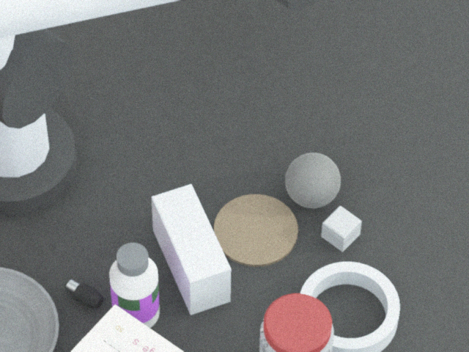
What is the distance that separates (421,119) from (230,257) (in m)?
0.269

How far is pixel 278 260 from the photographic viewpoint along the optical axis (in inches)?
70.34

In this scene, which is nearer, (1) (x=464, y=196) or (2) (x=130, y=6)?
(2) (x=130, y=6)

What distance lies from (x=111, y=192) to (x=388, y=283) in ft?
1.005

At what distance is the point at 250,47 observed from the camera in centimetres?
194.7

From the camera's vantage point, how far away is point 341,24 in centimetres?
196.6

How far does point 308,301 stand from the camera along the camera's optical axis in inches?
64.52

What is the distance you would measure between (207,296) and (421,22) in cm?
44.0

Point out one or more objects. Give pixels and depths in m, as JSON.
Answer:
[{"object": "block", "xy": [191, 249], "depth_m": 1.720}, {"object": "plug", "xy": [84, 294], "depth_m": 1.742}]

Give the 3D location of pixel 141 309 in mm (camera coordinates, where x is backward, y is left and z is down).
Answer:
(-1706, 90, 129)

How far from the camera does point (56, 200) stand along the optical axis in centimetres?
182.2

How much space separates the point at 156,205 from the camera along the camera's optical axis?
175.0 centimetres

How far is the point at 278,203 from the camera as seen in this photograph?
182.4cm

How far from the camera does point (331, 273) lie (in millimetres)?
1752

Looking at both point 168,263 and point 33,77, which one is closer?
point 33,77

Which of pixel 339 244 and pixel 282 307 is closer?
pixel 282 307

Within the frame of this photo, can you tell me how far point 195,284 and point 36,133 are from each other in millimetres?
225

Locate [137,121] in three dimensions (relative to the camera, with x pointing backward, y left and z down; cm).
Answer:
(-188.7, 10.3, -5.8)
